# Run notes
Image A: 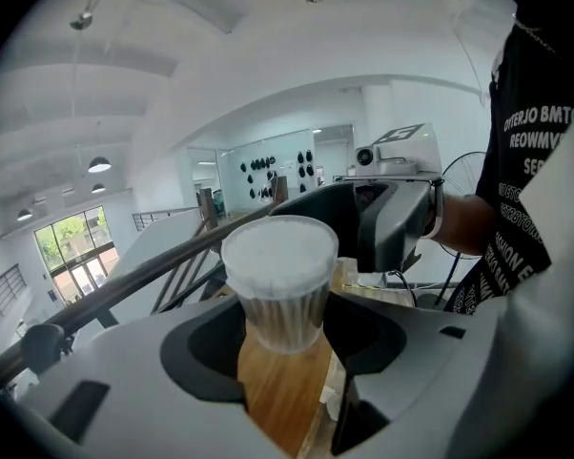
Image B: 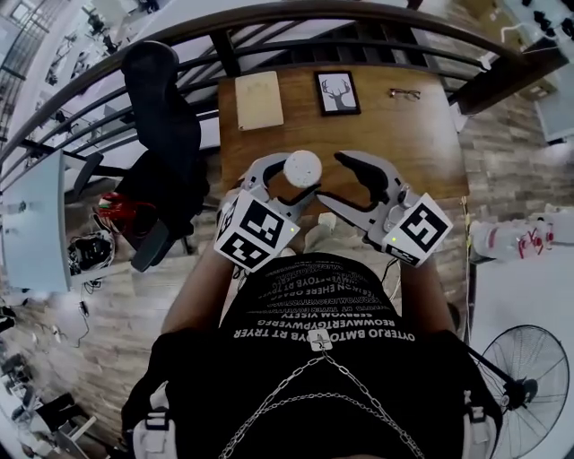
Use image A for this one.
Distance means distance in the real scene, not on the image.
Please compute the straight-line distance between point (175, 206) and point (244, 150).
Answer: About 7.7 feet.
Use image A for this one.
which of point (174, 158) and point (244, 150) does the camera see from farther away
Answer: Point (244, 150).
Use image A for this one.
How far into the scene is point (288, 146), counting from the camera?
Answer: About 10.4 feet.
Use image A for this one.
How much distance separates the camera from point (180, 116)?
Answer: About 5.4 feet.
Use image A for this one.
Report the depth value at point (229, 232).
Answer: About 2.8 feet.
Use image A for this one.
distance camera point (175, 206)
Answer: About 9.3 feet.
